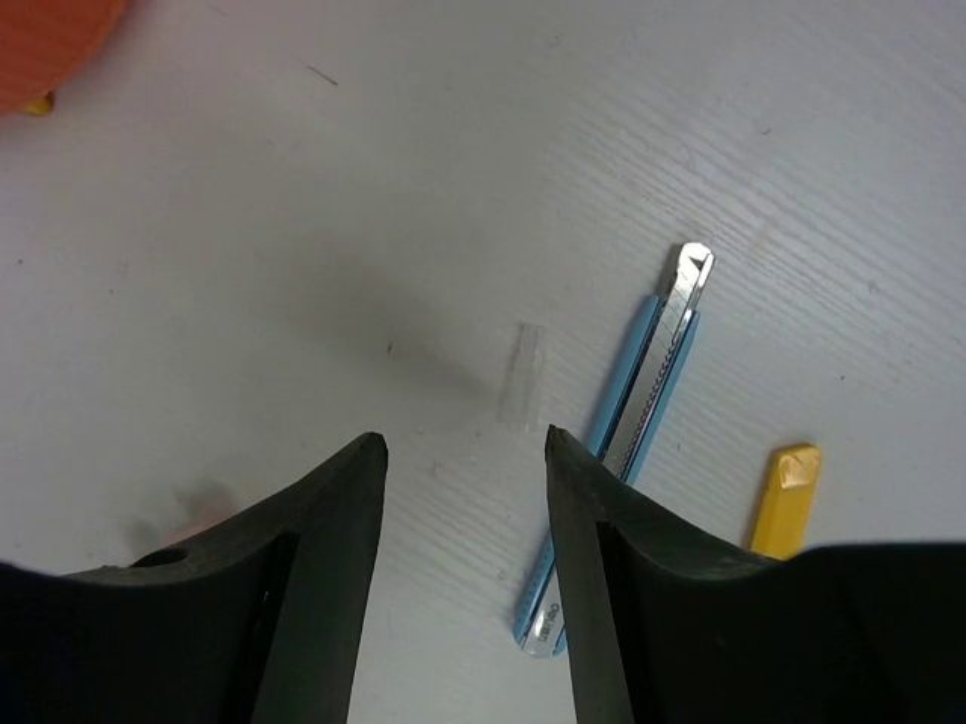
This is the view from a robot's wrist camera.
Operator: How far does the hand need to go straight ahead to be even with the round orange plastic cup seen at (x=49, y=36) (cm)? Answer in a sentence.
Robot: In the gripper's forward direction, the gap from the tips to the round orange plastic cup seen at (x=49, y=36) measures 7.0 centimeters.
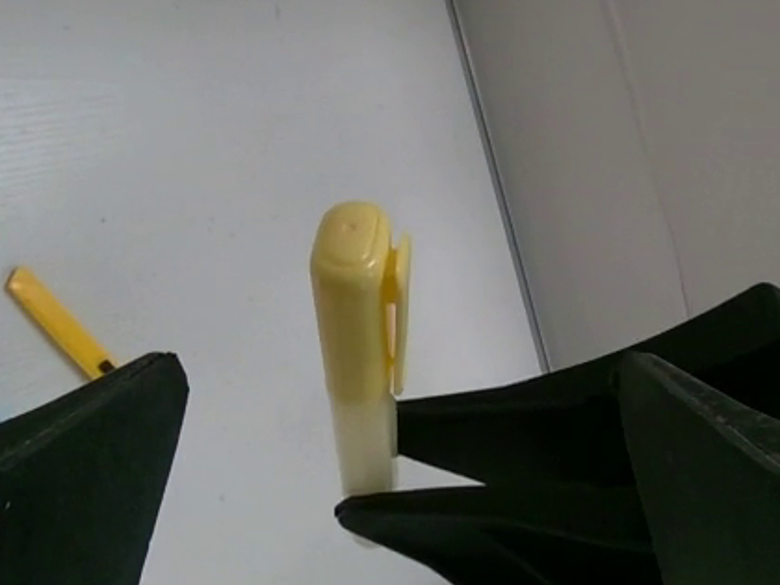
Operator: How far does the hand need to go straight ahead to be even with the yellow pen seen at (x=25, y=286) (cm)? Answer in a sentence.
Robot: In the gripper's forward direction, the gap from the tips to the yellow pen seen at (x=25, y=286) measures 15.0 centimeters.
